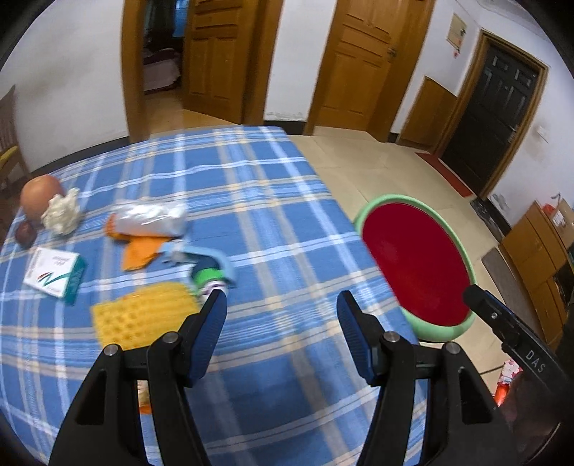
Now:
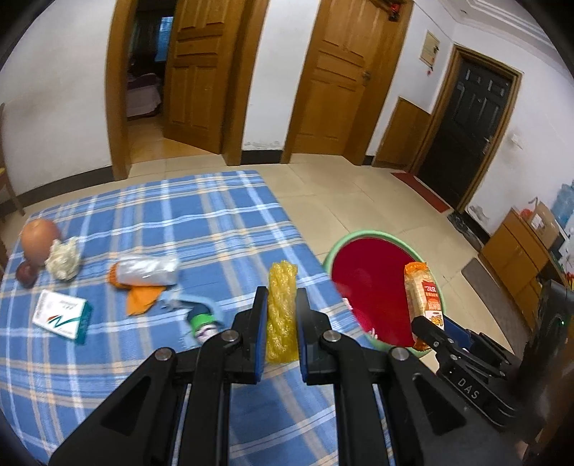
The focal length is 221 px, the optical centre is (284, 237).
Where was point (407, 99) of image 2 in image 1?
[433, 79]
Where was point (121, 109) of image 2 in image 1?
[138, 81]
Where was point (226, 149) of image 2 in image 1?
[248, 119]
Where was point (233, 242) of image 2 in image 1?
[252, 192]
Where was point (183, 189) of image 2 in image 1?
[199, 142]
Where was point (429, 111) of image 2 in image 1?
[456, 94]
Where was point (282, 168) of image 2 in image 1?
[305, 139]
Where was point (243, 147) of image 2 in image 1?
[265, 117]
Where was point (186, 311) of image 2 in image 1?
[190, 266]
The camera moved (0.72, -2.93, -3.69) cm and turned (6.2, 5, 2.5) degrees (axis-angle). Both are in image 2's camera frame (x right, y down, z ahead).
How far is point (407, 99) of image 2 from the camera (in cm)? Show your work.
In image 1: (433, 79)
Lens distortion: too large to triangulate
Depth ~ 177.0 cm
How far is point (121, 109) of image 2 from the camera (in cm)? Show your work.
In image 1: (138, 81)
Lens distortion: too large to triangulate
Depth ~ 94.7 cm
